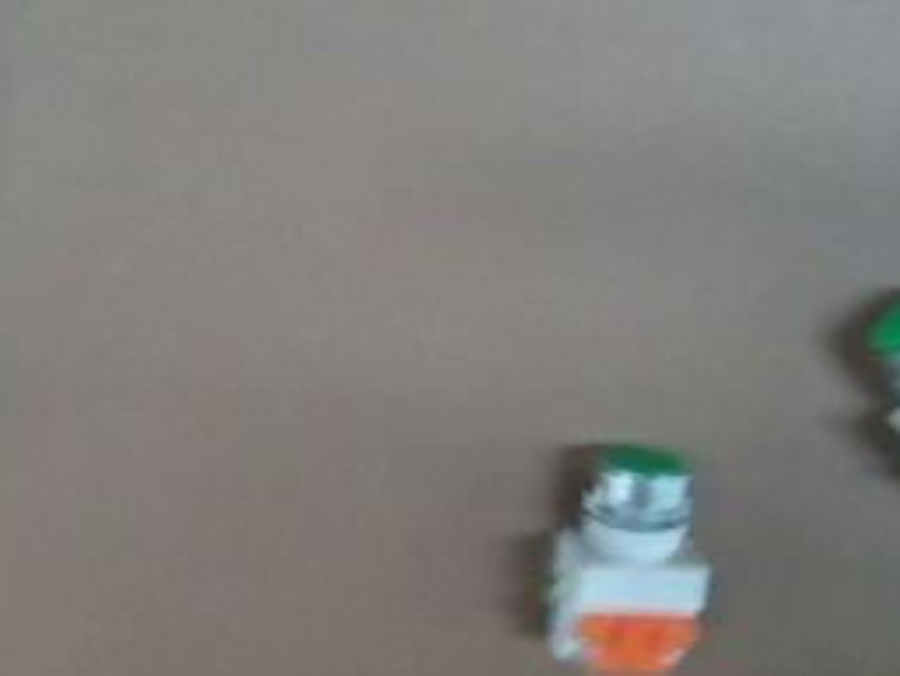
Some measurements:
Query: How long is the green buttons from one end to the other?
[A] 6.6 centimeters
[B] 2.7 centimeters
[C] 4.2 centimeters
Result: [A]
Query: Hey, how wide's the green buttons?
[A] 4.4 centimeters
[B] 2.0 centimeters
Result: [A]
Query: What's the depth of the green buttons in this frame?
[A] 26.7 centimeters
[B] 38.6 centimeters
Result: [B]
